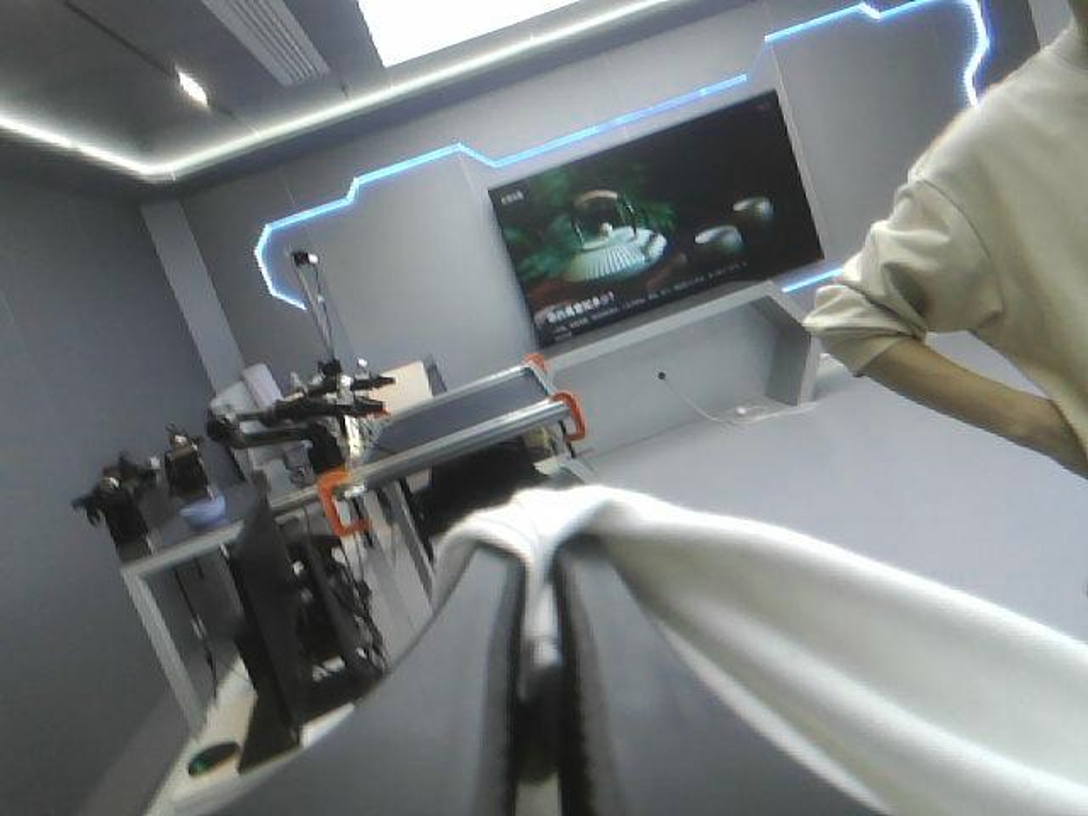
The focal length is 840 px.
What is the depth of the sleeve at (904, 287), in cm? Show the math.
True span: about 13.3 cm
Endpoints: (861, 252), (957, 330)
Apparent span = sqrt((957 - 861)^2 + (330 - 252)^2) = 124 px
Distance from the camera = focal length * true span / apparent span = 840 * 13.3 / 124 = 90.1 cm
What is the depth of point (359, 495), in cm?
217.6
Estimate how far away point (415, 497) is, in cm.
246.3
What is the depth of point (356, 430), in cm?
261.6
